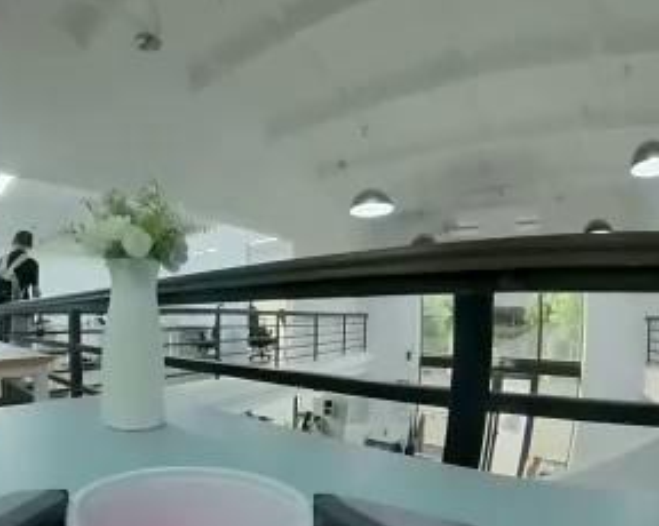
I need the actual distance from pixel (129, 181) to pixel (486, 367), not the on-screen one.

Roughly 12.0 ft in a straight line.

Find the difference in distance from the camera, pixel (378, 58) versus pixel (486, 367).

Pixel (378, 58) is farther by 11.4 ft.

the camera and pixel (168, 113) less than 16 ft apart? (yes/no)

Yes.

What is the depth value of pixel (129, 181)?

Roughly 10.6 ft.

